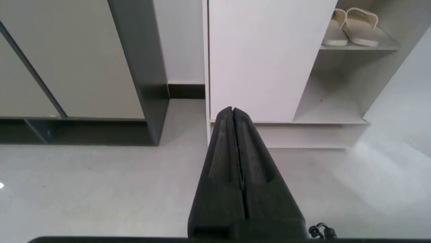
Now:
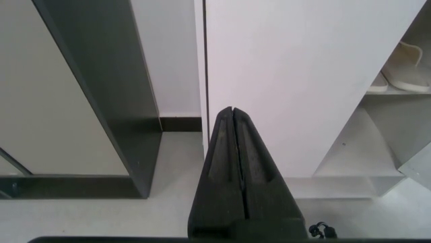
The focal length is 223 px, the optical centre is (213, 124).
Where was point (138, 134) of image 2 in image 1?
[152, 88]
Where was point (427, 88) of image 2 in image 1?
[378, 43]
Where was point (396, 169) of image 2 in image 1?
[361, 117]
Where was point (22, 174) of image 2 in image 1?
[60, 116]
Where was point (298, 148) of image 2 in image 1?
[279, 90]
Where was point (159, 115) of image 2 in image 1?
[168, 82]
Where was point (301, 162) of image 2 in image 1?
[282, 105]
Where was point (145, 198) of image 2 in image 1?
[156, 146]
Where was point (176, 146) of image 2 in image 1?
[181, 109]
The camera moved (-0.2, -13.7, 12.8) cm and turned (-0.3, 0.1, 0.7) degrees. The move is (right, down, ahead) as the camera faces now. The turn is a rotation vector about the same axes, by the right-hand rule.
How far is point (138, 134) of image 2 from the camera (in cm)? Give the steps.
In image 1: (152, 88)
Lens distortion: small
Without the rotation = (152, 88) rotated by (0.3, -0.1, -0.7) degrees = (151, 88)
Disparity in y = 88 - 134 = -46 px
Pixels from centre = 88 - 124 = -36 px
Depth = (focal length × move down - pixels from centre × move ahead) / disparity = (223 × (-13.7) - (-36) × 12.8) / (-46) = (-3055.1 - (-460.8)) / (-46) = -2594.3 / (-46) = 56.4 cm
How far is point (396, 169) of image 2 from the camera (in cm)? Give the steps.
In image 1: (361, 117)
Lens distortion: small
Without the rotation = (361, 117) rotated by (0.3, -0.1, -0.7) degrees = (360, 114)
Disparity in y = 114 - 169 = -55 px
Pixels from centre = 114 - 124 = -10 px
Depth = (focal length × move down - pixels from centre × move ahead) / disparity = (223 × (-13.7) - (-10) × 12.8) / (-55) = (-3055.1 - (-128)) / (-55) = -2927.1 / (-55) = 53.2 cm
